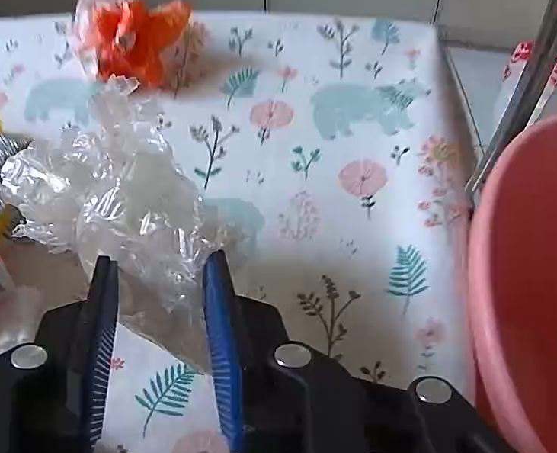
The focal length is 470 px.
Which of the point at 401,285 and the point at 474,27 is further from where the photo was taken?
the point at 474,27

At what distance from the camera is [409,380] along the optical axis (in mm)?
174

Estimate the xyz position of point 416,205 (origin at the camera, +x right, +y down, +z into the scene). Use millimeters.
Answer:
(64, -8, 211)

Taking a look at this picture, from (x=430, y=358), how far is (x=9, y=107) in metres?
0.261

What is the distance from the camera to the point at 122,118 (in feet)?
0.442

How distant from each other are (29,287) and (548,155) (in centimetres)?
28.3

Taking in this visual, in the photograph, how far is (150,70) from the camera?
239 millimetres

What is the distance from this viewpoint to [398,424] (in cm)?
7.6

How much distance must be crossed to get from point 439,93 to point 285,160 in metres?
0.098

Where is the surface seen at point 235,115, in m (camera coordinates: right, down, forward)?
(-0.023, -0.059, 0.245)

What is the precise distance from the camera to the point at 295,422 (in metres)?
0.076

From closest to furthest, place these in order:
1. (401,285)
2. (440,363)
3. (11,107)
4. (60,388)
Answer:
(60,388), (440,363), (401,285), (11,107)

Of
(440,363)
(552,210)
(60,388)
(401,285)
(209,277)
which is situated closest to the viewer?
(60,388)

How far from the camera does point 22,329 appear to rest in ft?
0.529

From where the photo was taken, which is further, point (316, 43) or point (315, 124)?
point (316, 43)

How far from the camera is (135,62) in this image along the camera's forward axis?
0.232 meters

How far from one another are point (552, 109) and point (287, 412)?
0.543 m

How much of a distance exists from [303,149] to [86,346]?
0.171 m

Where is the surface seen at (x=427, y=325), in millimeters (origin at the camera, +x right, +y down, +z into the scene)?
(61, 41, 182)

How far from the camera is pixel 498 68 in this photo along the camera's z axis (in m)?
1.015

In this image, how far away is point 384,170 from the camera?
227 mm

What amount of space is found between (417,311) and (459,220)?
0.050m

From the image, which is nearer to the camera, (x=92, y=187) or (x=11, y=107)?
(x=92, y=187)
